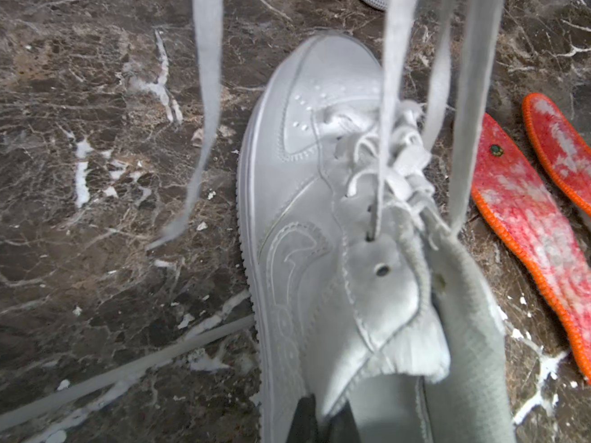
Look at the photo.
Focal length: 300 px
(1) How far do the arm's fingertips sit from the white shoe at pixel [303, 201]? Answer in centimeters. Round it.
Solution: 8
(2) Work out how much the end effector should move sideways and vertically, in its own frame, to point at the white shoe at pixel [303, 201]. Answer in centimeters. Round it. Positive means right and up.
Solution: (-1, 4)
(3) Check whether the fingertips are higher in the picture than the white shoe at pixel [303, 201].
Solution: no
